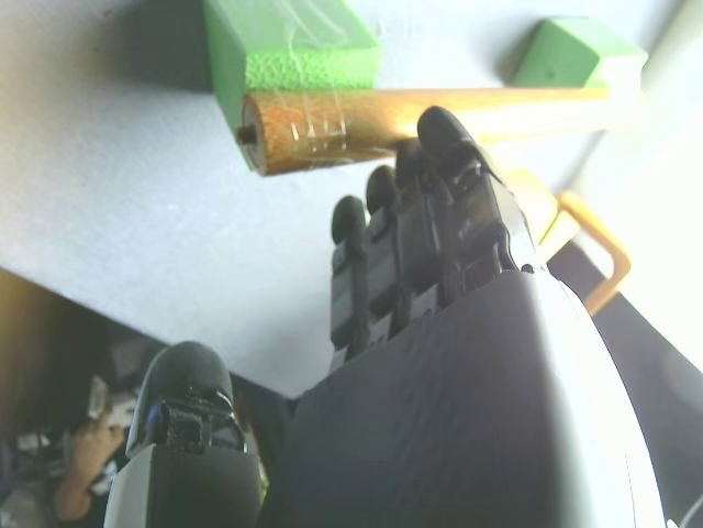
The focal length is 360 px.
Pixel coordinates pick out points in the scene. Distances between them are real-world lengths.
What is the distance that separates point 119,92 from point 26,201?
0.081 m

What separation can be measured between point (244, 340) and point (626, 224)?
54.1cm

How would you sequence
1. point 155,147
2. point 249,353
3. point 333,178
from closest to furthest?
point 155,147 → point 333,178 → point 249,353

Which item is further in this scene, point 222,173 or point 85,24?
point 222,173

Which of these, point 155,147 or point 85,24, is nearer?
point 85,24

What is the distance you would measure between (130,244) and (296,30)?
0.628 feet

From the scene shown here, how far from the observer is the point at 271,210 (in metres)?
0.286

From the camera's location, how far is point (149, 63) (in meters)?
0.170

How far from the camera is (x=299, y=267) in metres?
0.374

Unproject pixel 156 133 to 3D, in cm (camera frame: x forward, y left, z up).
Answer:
(19.6, 12.0, 8.0)

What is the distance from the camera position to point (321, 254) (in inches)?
14.70

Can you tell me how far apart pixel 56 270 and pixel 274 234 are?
0.147m

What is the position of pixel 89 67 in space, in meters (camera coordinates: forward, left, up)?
(0.159, 0.129, 0.096)

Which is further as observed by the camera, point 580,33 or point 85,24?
point 580,33

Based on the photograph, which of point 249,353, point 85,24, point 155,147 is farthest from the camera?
point 249,353

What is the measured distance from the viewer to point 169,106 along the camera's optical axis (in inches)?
7.43

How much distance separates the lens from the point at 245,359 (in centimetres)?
48.6

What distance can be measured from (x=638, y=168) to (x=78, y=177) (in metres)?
0.578

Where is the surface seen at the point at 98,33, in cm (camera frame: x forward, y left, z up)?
(15.2, 12.0, 10.7)

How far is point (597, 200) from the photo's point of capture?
538 millimetres

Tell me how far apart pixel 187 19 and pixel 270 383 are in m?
0.544

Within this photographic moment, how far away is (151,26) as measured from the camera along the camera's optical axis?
0.521 feet

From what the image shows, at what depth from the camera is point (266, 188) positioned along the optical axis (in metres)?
0.266
